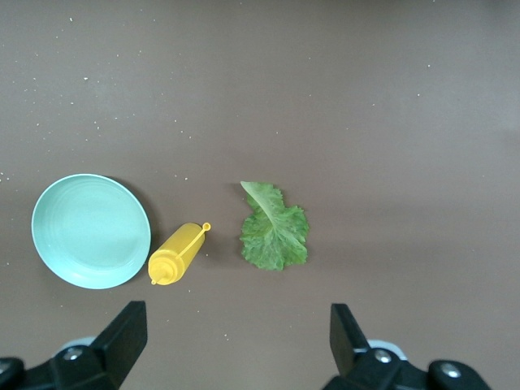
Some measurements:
The gripper backs away from the leaf by moving to the left.
To place the yellow squeeze bottle at the leaf, the robot would have to move it horizontally to the right in the image.
